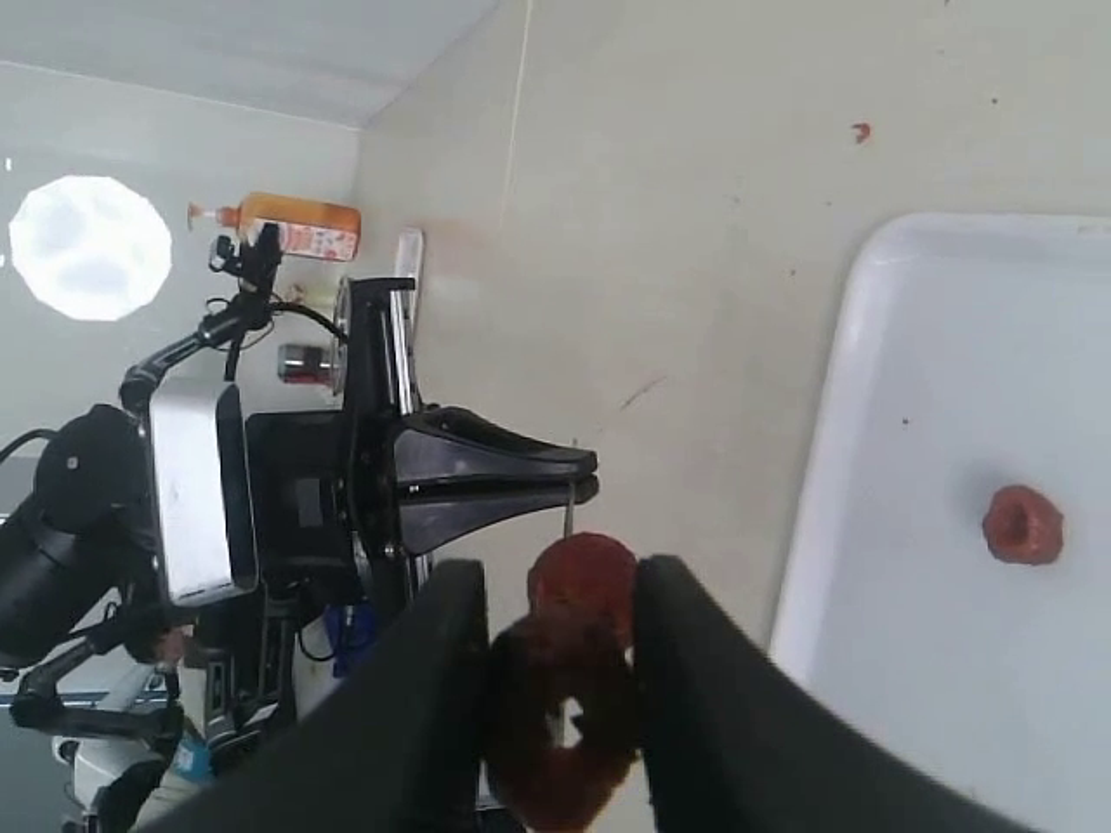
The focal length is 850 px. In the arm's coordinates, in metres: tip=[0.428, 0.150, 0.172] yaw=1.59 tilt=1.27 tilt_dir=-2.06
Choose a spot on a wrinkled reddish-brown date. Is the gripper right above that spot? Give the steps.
Wrinkled reddish-brown date: at (556, 731)
Where the gripper would land: (564, 622)
Error right in the picture ≈ 0.009 m
Error up in the picture ≈ -0.011 m
Picture right, in the arm's axes = (cos(yaw), sin(yaw)) = (cos(1.59), sin(1.59)) = (-0.019, 1.000)
Picture up, in the arm's axes = (-sin(yaw), cos(yaw)) = (-1.000, -0.019)
Move = error right × picture right + error up × picture up = 0.009 × (-0.019, 1.000) + (-0.011) × (-1.000, -0.019) = (0.011, 0.009) m
Target = tip + move = (0.428, 0.150) + (0.011, 0.009) = (0.439, 0.159) m
Distance to move = √(0.011² + 0.009²) = 0.014 m
Lined up (within 0.02 m)? 0.014 < 0.02, so yes
